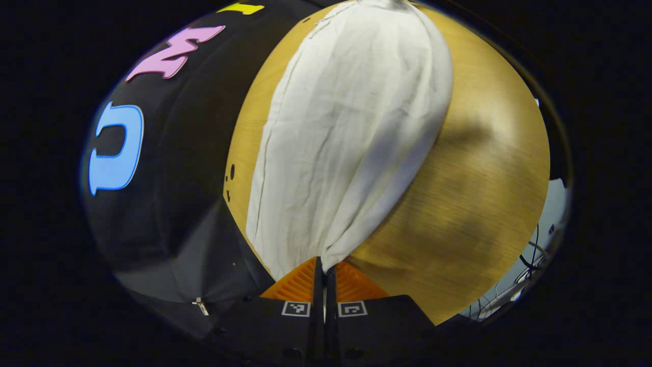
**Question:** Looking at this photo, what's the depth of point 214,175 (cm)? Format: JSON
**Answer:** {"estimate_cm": 54.3}

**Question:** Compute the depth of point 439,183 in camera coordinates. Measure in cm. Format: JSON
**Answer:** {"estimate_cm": 9.1}

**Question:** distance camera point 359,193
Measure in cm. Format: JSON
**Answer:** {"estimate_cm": 12.4}

